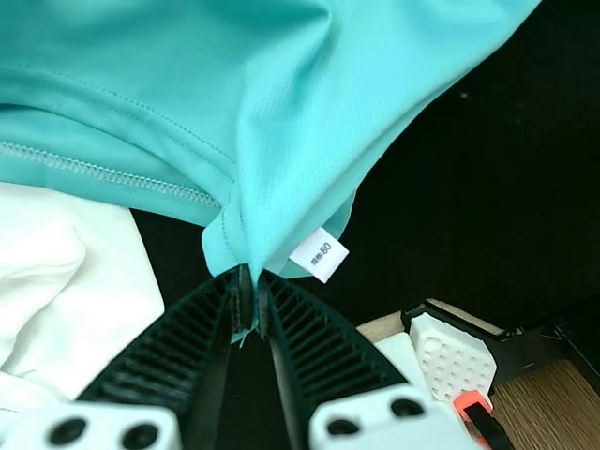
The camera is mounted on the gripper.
**Question:** In the actual world, pixel (x=334, y=390) is how far from pixel (x=387, y=224), in centimetres? A rough figure will do. Don't use digits.
**Answer:** Fourteen centimetres.

**Question:** In the actual world, pixel (x=48, y=333) is how far from pixel (x=369, y=398), in centimetres? A rough figure will do. Don't use digits.
**Answer:** Twenty-two centimetres.

**Question:** In the actual world, pixel (x=462, y=117) is how far from pixel (x=60, y=354), in centimetres? A rough figure will do. Don't use digits.
**Answer:** Twenty-five centimetres.

**Question:** Can you tell how far pixel (x=334, y=390) is from the camera, in centimetres? A rough figure will do. Don't use digits.
**Answer:** Eight centimetres.

**Question:** How far is pixel (x=387, y=224) from where the picture was taken, in centimetres? A rough figure will do. Don't use digits.
**Answer:** Twenty-two centimetres.

